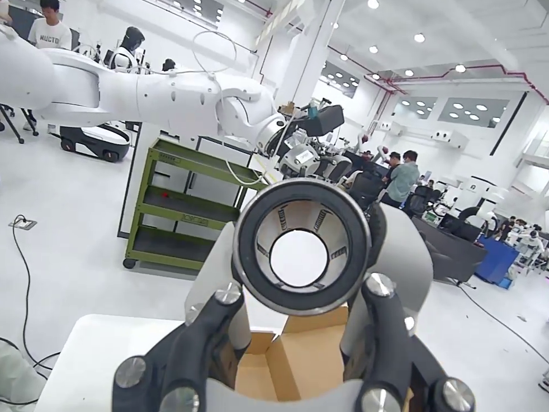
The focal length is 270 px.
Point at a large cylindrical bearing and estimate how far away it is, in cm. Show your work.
Pixel: (342, 275)
Endpoints: (295, 314), (308, 178)
Size in the image = √((308 - 295)² + (314 - 178)²) = 137 px
Actual size ≈ 5.0 cm
Depth = focal length × actual size / size in the image = 270 × 5.0 / 137 = 9.9 cm
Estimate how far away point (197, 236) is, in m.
1.936
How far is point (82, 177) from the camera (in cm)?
238.1
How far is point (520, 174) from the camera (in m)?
5.136
